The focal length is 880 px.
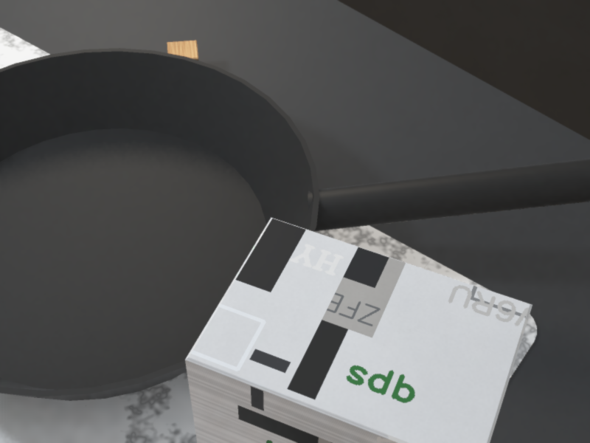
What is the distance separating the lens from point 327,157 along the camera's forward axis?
540mm

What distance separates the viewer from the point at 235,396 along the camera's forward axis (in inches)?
10.25

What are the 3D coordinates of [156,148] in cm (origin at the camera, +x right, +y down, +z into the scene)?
(-8.4, -4.4, 53.5)

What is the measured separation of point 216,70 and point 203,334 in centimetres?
28.8

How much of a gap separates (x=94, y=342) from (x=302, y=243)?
195mm

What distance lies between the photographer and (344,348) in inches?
10.21

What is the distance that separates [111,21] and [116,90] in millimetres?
111

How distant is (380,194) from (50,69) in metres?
0.221

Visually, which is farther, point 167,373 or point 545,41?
point 545,41

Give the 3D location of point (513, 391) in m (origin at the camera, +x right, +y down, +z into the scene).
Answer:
(0.108, 0.084, 0.433)

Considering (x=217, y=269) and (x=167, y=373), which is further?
(x=217, y=269)

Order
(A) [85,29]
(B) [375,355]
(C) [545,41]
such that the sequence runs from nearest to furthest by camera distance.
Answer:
(B) [375,355] → (A) [85,29] → (C) [545,41]

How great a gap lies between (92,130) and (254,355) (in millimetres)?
324

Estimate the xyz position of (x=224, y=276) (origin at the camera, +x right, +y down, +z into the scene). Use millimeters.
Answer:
(-38, 29, 471)

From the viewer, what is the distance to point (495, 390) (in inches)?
9.88

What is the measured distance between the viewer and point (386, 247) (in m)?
0.492

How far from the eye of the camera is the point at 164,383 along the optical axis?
17.01 inches

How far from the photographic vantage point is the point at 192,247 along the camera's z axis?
1.589 feet

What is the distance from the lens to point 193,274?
1.549 feet

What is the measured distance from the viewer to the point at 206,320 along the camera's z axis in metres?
0.452

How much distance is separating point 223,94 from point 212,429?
27.9cm

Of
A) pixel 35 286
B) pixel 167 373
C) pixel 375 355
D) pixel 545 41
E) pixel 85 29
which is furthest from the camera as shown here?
pixel 545 41

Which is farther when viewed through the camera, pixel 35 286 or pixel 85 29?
pixel 85 29
